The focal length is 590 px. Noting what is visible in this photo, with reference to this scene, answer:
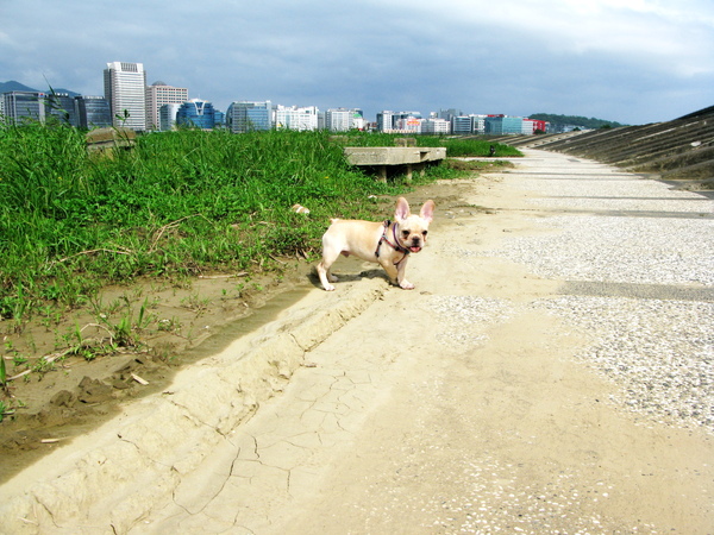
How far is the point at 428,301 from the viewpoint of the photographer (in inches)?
175

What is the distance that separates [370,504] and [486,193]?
10.3m

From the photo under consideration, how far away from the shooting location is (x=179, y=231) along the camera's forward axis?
5.87 meters

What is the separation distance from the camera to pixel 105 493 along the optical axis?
2082 mm

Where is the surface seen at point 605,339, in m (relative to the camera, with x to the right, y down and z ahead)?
(1.51, 0.44, 3.55)

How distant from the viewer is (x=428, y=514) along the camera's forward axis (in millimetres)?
2021

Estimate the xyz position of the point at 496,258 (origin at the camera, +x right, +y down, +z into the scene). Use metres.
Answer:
(1.38, -0.09, 5.77)

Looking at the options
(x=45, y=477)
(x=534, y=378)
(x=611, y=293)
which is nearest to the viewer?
(x=45, y=477)

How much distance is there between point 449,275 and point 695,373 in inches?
93.8

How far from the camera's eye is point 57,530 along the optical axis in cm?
191

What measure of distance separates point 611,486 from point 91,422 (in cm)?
207

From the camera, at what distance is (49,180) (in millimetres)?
6117

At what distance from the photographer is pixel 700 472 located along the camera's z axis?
2.21 metres

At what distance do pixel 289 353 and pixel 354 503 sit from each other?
128 centimetres

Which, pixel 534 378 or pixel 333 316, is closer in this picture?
pixel 534 378

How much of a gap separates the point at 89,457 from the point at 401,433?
123 cm

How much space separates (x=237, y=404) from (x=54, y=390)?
35.4 inches

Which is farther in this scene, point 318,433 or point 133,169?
point 133,169

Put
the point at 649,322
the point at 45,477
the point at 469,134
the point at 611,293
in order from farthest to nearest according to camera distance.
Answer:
the point at 469,134
the point at 611,293
the point at 649,322
the point at 45,477

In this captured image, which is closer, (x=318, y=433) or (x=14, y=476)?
(x=14, y=476)

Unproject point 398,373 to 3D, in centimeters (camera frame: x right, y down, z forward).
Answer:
(22, 57, 314)

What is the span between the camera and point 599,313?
404cm

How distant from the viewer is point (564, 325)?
3.84 metres
